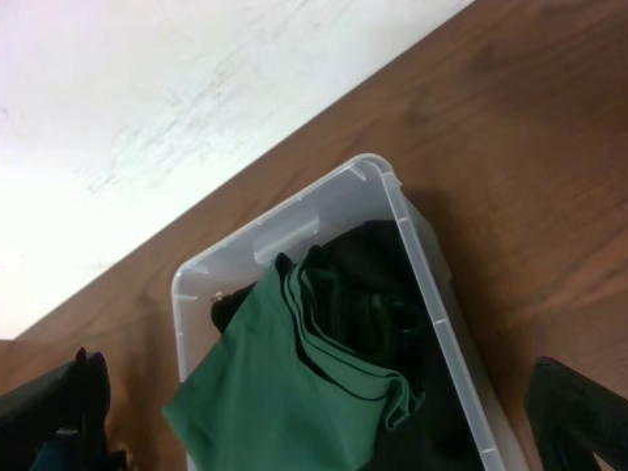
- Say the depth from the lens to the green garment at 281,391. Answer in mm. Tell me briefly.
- 346 millimetres from the camera.
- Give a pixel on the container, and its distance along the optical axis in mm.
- 418,267, 314 millimetres
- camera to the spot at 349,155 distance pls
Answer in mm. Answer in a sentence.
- That's 531 millimetres.
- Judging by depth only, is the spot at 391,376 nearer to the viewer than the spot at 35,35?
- Yes
